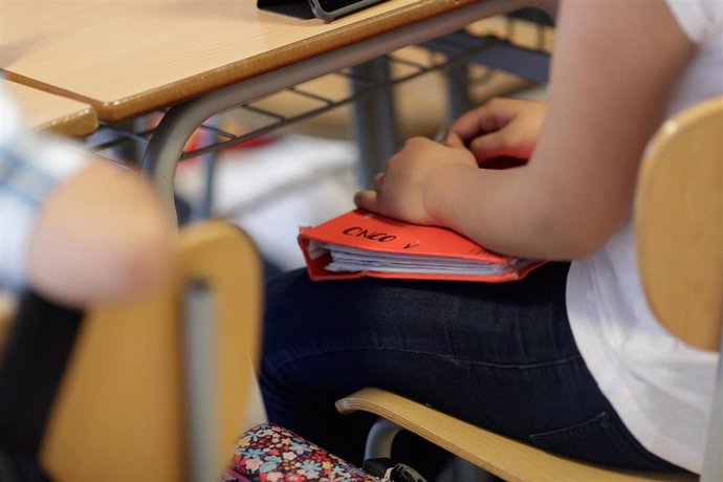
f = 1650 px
> Is the metal desk leg at pixel 374,118 nearer the camera than the red folder, or is it the reverse?
[1] the metal desk leg [2] the red folder
[2]
> how far the red folder at pixel 401,252 from the blue denim jeans at pixel 440,360
[1] 0.32 m [2] 0.54 m [3] 0.19 m [4] 0.11 m
[4]
> So how far away from us is the blue denim jeans in this picture?
[1] 1.04 m [2] 1.57 m
[2]
